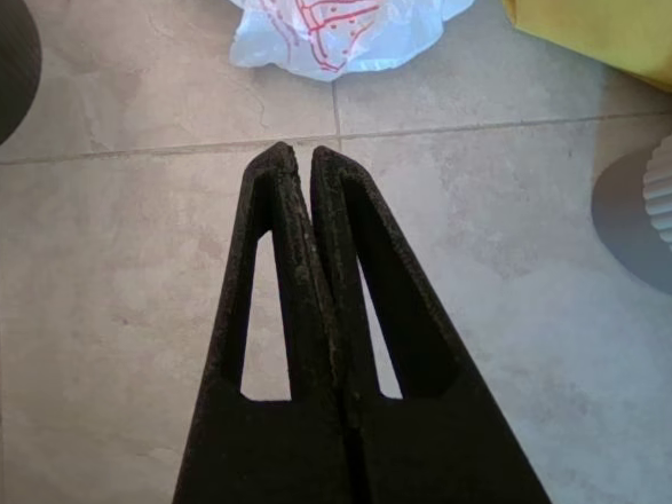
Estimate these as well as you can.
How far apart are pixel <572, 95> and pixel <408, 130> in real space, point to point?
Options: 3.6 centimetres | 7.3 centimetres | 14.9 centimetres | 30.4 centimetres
14.9 centimetres
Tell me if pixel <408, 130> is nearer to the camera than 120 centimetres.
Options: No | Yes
Yes
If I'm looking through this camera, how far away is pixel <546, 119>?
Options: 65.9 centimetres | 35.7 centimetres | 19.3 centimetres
65.9 centimetres
